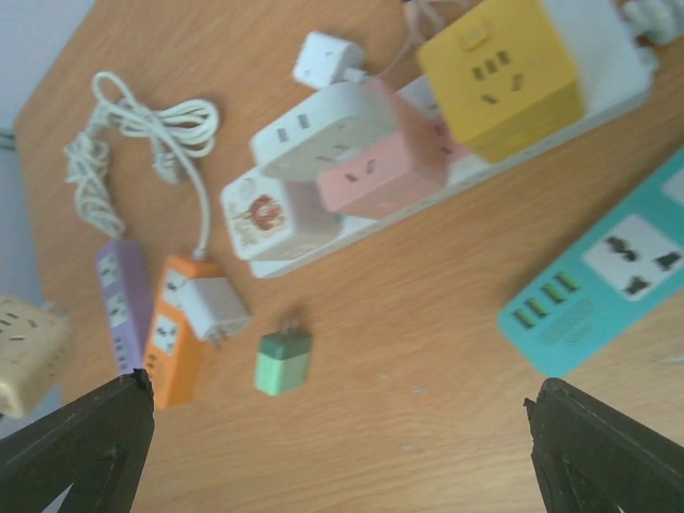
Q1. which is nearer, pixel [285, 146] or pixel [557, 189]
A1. Pixel [285, 146].

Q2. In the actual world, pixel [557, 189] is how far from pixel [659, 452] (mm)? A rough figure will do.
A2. 228 millimetres.

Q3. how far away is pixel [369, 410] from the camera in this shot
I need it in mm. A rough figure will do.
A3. 331 millimetres.

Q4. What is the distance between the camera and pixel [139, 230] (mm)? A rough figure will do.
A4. 505 millimetres.

